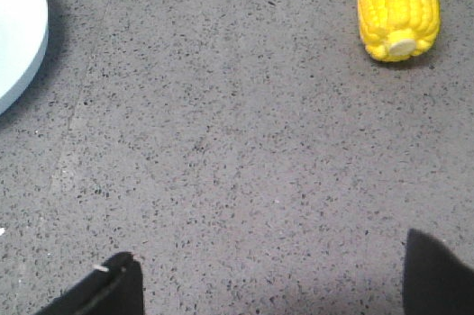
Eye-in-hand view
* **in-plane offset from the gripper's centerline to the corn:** Right: 8 cm, up: 6 cm
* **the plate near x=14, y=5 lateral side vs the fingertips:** Left
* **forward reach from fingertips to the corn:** 19 cm
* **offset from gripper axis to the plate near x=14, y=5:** Left: 19 cm, up: 6 cm
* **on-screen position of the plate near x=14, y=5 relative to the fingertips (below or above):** Above
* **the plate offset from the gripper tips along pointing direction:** 25 cm
